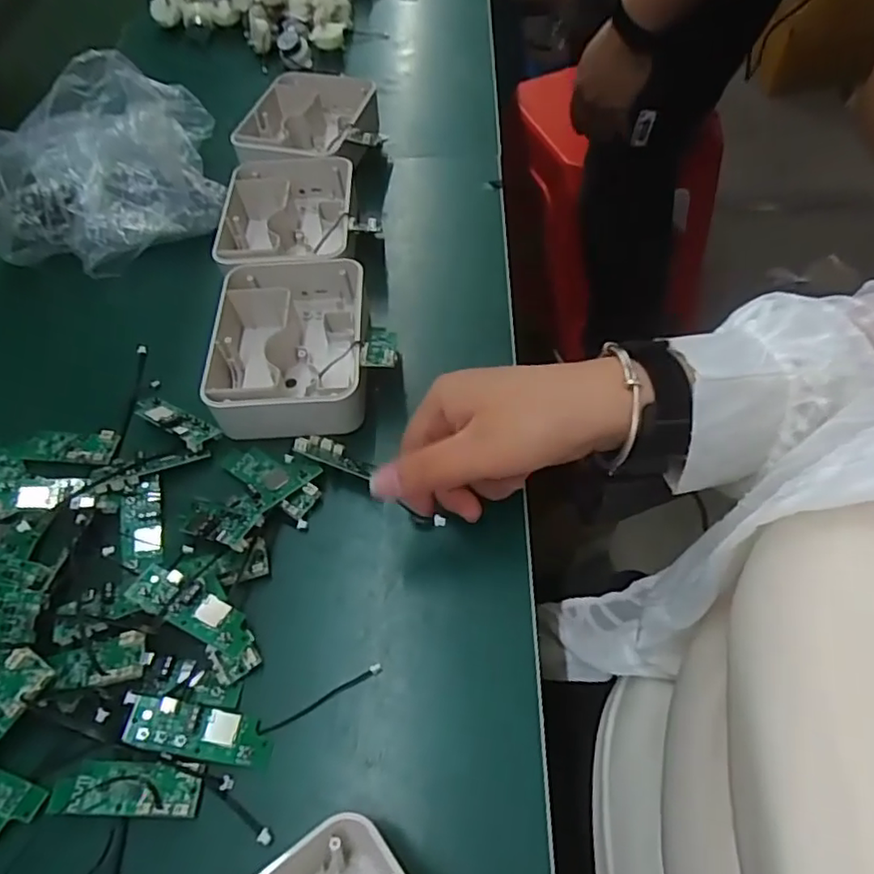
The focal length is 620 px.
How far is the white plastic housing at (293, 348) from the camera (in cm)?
42.0
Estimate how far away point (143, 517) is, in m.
0.37
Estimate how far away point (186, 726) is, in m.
0.30
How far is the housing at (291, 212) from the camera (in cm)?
49.4
